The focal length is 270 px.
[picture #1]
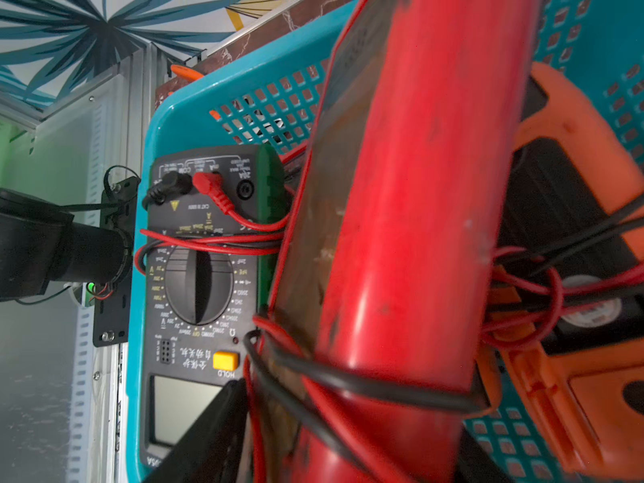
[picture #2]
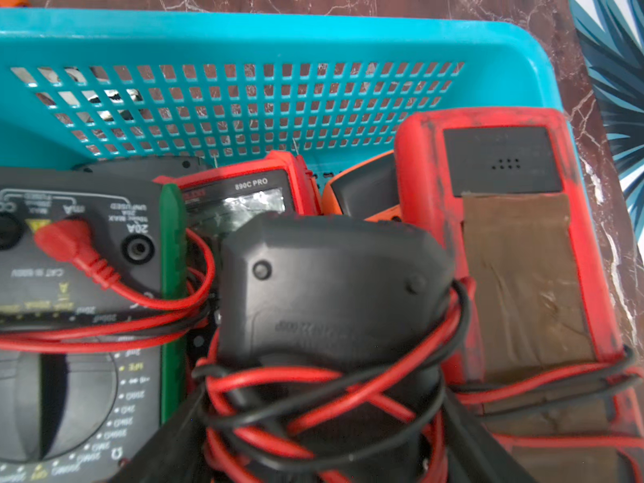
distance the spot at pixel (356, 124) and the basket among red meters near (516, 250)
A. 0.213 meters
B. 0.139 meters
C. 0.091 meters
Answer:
B. 0.139 meters
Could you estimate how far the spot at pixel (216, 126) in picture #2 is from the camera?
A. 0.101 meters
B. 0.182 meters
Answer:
B. 0.182 meters
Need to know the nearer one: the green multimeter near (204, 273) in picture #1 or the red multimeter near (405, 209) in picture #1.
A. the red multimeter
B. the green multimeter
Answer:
A. the red multimeter
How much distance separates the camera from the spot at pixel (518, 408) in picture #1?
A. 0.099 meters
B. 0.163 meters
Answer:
B. 0.163 meters
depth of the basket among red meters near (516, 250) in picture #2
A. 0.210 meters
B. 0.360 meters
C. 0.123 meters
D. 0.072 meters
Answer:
C. 0.123 meters
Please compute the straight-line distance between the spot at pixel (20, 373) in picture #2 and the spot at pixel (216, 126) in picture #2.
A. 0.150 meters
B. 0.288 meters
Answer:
A. 0.150 meters
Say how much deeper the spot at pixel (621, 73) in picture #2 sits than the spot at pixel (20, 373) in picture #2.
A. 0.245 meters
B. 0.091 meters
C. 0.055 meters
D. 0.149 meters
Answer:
A. 0.245 meters
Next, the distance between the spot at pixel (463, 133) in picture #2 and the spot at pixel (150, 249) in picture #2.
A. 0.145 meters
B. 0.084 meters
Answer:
A. 0.145 meters
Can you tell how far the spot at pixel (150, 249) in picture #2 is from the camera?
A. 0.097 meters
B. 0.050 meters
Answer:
A. 0.097 meters
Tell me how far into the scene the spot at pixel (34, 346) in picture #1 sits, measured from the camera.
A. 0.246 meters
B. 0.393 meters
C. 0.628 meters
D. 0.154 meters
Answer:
B. 0.393 meters
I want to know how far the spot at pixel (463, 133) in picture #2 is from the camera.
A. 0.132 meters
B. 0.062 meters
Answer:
A. 0.132 meters
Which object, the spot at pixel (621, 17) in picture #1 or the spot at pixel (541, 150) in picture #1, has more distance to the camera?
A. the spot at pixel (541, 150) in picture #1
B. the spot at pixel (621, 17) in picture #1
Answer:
B. the spot at pixel (621, 17) in picture #1
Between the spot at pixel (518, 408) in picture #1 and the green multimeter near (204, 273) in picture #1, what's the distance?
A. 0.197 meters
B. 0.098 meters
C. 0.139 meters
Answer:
A. 0.197 meters
